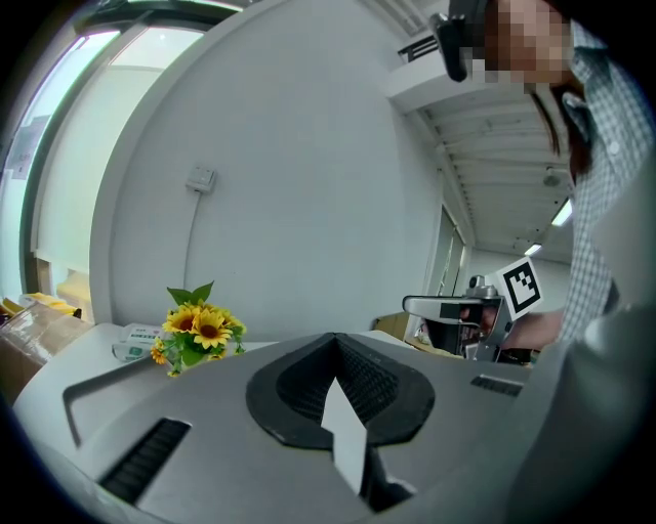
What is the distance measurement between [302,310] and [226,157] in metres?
0.68

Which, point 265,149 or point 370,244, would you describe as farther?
point 370,244

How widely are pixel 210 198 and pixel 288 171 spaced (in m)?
0.30

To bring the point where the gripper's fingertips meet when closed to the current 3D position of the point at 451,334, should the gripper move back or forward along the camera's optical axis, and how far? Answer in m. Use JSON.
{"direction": "forward", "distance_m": 0.068}

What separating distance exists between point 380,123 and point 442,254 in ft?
7.75

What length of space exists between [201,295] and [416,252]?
1451 mm

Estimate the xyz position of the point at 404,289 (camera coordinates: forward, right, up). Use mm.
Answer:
(1215, 615, -241)

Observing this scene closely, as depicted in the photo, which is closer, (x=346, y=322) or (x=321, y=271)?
(x=321, y=271)

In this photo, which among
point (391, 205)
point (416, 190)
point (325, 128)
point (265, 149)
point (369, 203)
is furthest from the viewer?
point (416, 190)

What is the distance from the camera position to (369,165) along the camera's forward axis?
773 millimetres

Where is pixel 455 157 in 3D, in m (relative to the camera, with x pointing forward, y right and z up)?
(1.356, 1.507, 1.255)

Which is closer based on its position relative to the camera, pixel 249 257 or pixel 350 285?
pixel 249 257

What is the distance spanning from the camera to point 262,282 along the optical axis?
0.56m

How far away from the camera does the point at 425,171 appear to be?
123.1cm

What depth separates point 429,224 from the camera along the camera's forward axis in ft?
4.62

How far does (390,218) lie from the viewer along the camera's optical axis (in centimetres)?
94.7

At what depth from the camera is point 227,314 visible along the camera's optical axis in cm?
32.4

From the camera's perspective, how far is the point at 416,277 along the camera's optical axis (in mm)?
1350

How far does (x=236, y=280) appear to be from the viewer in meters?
0.50

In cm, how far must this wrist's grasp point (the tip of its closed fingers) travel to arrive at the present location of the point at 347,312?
77.9

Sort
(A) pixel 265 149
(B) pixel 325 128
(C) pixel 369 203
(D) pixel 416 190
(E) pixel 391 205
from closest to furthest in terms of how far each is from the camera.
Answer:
(A) pixel 265 149
(B) pixel 325 128
(C) pixel 369 203
(E) pixel 391 205
(D) pixel 416 190

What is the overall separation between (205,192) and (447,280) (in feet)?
12.95

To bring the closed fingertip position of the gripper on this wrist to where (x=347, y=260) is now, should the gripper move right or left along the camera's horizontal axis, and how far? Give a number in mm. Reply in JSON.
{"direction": "right", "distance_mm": 80}

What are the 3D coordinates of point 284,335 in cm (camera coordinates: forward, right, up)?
(63.5, -20.7, -33.4)

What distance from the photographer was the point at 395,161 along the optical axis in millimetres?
907

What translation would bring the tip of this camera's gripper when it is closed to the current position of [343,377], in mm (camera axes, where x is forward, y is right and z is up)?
(-20, 1, -26)

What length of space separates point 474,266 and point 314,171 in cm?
527.8
